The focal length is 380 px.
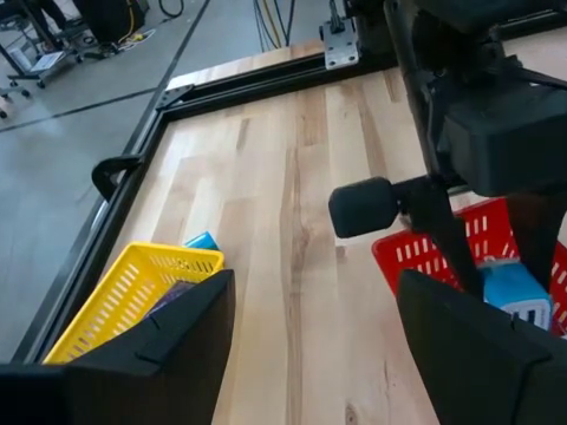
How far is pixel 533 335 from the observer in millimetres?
66

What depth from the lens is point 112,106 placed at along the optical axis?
9.765 feet

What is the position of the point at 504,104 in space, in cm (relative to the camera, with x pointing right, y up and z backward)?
(9.6, 4.7, -16.5)

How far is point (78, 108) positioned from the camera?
125.09 inches

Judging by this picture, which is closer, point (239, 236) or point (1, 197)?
point (239, 236)

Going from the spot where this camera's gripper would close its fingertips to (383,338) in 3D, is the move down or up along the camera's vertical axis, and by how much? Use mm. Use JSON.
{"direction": "down", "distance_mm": 77}

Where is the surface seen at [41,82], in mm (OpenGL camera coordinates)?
(-2339, 1264, -3690)

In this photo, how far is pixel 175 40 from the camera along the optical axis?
361.2 cm

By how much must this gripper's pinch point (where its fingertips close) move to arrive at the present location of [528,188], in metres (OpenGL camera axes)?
(0.092, 0.030, -0.049)

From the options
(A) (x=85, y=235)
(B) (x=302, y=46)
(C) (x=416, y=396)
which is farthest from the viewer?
(A) (x=85, y=235)

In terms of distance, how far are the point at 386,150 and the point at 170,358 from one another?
0.417 metres

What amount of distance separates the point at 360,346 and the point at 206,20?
409.7 centimetres

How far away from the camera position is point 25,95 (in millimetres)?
3774

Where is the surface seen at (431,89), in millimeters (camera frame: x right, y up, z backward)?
(79, 65, -203)

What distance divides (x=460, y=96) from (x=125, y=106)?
3101 millimetres

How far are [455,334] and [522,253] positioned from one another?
19.3 centimetres

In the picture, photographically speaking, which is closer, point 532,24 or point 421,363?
point 421,363

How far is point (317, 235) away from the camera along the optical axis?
15.11 inches

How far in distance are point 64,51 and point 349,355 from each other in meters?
4.420

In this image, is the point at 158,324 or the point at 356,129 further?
the point at 356,129

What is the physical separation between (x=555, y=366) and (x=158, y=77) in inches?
135.08

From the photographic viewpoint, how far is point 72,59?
3.807m

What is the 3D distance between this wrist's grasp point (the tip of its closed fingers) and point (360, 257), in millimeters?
249

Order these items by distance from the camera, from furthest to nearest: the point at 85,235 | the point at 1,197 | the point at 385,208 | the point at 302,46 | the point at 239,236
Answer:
1. the point at 1,197
2. the point at 85,235
3. the point at 302,46
4. the point at 239,236
5. the point at 385,208

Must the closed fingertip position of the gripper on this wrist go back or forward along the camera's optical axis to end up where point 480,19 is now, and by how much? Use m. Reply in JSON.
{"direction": "forward", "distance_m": 0.046}

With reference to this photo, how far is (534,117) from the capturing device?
0.492 ft

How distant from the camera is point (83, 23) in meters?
3.781
